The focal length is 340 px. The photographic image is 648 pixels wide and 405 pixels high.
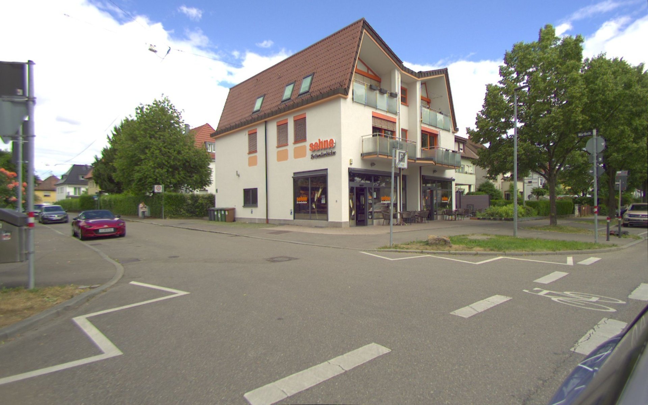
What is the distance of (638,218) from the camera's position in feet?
69.6

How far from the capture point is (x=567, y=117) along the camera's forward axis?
16761 millimetres

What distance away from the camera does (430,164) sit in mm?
22565

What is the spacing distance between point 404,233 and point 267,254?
6.70 m

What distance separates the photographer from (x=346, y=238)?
13.1 m

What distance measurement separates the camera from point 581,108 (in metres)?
15.4

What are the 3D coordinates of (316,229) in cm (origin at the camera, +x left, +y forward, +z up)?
(16, 1637, -146)

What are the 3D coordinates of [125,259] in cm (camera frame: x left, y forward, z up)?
(534, 921, -161)

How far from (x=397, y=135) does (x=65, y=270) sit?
17968 mm

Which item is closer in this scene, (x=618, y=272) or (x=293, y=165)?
(x=618, y=272)

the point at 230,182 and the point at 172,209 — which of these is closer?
the point at 230,182

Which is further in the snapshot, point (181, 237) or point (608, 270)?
point (181, 237)

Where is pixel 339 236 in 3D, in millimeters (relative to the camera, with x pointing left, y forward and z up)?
(-815, 13571, -1482)

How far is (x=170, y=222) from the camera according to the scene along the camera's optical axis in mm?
25236

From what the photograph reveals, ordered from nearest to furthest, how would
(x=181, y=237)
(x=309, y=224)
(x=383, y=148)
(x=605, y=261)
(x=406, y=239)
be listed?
(x=605, y=261) → (x=406, y=239) → (x=181, y=237) → (x=383, y=148) → (x=309, y=224)

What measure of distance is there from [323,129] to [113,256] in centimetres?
1193

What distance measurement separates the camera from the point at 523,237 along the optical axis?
12.8m

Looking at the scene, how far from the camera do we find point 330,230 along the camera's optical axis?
52.9ft

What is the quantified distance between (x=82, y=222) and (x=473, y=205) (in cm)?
2817

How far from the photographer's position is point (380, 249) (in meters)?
10.6

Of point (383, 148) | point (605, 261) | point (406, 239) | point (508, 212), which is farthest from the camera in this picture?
point (508, 212)

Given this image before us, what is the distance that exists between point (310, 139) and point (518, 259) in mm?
12935

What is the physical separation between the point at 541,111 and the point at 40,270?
21.6 meters
